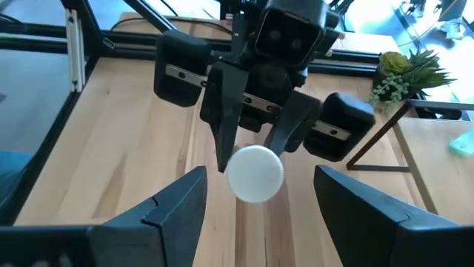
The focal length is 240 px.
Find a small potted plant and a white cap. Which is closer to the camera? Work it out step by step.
Small potted plant: pixel (407, 75), depth ≈ 48.2 cm
White cap: pixel (254, 171), depth ≈ 11.5 cm
Depths: 11.5 < 48.2
Answer: white cap
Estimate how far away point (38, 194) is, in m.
0.359
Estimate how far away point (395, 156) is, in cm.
46.4
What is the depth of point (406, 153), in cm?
29.8
